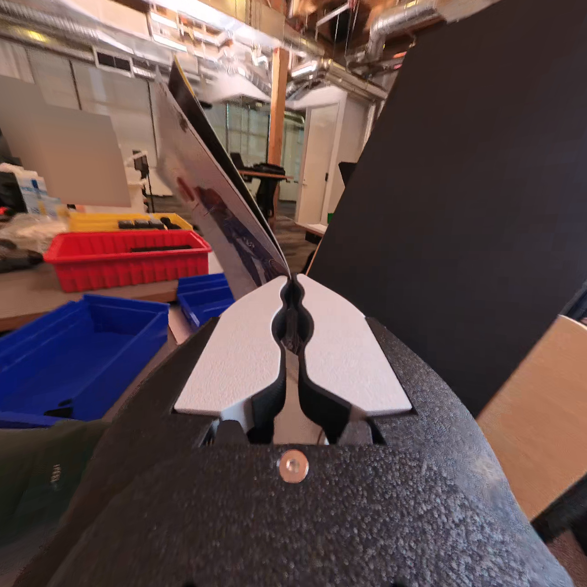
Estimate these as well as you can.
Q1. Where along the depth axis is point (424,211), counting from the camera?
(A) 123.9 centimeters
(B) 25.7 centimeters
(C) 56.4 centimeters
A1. B

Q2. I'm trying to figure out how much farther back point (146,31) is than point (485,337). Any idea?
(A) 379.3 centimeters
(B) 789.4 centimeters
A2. A

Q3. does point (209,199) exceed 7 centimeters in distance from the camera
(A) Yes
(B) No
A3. A

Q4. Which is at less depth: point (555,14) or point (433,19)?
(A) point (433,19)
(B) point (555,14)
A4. B

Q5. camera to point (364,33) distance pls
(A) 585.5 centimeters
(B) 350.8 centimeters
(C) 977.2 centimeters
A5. B

